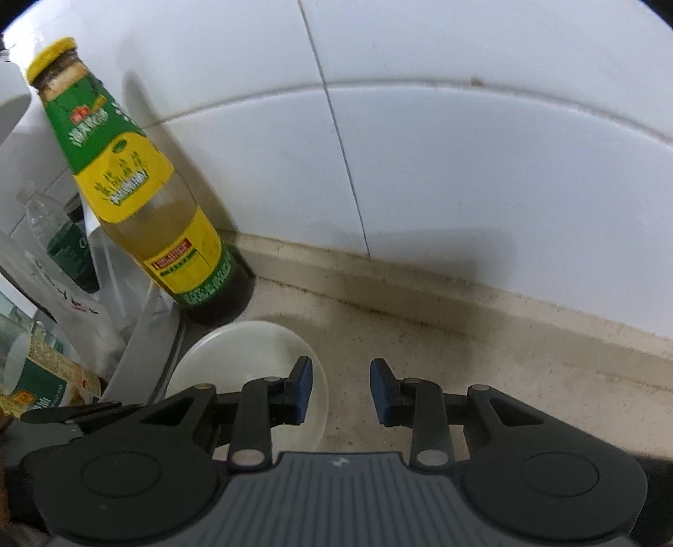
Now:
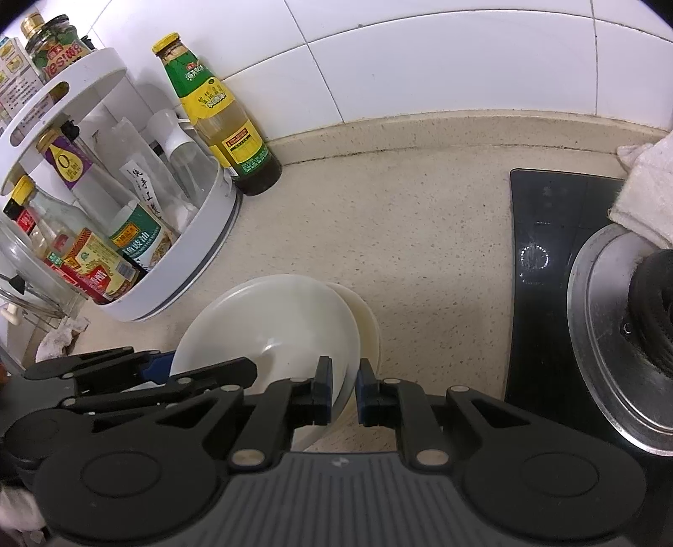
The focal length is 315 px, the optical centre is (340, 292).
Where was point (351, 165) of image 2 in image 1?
[366, 339]
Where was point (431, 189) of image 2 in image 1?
hidden
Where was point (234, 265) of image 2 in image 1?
hidden
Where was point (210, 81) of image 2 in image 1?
[118, 146]
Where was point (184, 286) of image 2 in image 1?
hidden
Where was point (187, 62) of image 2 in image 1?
[74, 106]
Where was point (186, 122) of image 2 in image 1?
hidden
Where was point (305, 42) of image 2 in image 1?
[323, 83]
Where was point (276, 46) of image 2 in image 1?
[255, 76]
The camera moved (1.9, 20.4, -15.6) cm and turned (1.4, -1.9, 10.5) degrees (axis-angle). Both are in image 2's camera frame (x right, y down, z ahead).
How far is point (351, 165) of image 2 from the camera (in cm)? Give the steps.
Match in image 1: (366, 339)
Lens distortion: too large to triangulate
Depth ≈ 38.9 cm
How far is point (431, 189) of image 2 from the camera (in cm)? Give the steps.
Match in image 1: hidden, so can't triangulate
Depth ≈ 31.1 cm
